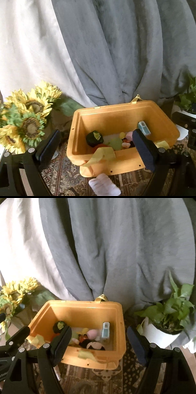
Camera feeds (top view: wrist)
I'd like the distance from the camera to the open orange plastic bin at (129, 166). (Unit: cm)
24.4 cm
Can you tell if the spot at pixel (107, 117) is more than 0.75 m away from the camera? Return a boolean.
false
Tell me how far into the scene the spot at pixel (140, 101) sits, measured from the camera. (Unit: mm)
347 mm
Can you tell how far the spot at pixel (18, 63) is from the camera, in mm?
268 mm
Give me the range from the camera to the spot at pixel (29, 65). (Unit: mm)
298 mm
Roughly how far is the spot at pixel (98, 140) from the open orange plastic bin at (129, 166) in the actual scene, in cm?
14.2 cm
